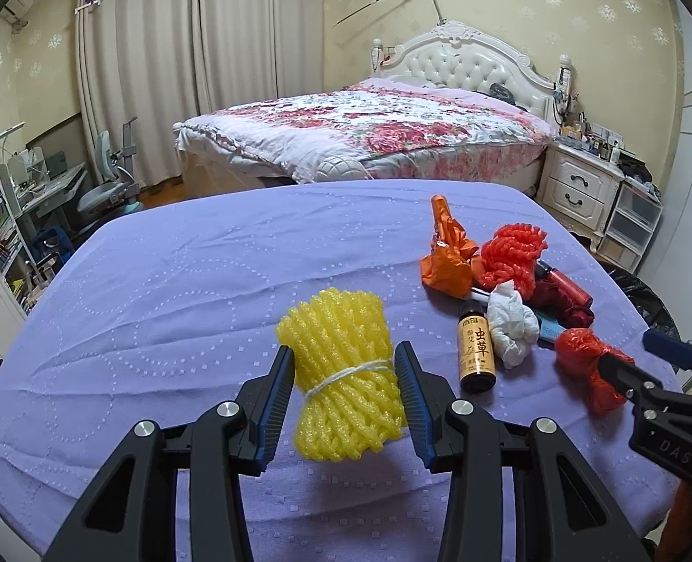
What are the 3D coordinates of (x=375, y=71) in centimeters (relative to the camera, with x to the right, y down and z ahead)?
(30.2, -210.0, 236.2)

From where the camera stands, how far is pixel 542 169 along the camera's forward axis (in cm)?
148.3

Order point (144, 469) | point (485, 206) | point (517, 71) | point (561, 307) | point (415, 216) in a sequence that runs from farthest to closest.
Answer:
point (517, 71)
point (485, 206)
point (415, 216)
point (561, 307)
point (144, 469)

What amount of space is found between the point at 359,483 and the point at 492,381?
100 millimetres

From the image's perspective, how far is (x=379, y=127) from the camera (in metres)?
0.709

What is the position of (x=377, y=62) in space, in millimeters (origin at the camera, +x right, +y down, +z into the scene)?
(315, -2177, 2302)

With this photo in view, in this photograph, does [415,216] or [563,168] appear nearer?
[415,216]

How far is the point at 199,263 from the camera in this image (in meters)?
0.281

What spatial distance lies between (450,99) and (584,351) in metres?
1.955

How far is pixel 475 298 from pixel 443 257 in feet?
0.148

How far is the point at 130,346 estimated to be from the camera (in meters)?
0.194

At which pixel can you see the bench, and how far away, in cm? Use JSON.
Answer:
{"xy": [173, 284], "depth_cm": 25.5}

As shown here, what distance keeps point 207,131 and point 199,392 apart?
1.184m

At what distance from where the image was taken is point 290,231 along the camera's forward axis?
1.056 feet

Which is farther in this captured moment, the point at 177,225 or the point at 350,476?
the point at 177,225

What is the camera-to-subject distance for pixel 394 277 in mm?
258

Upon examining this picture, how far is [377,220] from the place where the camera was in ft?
1.102

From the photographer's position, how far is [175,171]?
2244mm

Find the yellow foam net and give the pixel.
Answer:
(342,375)
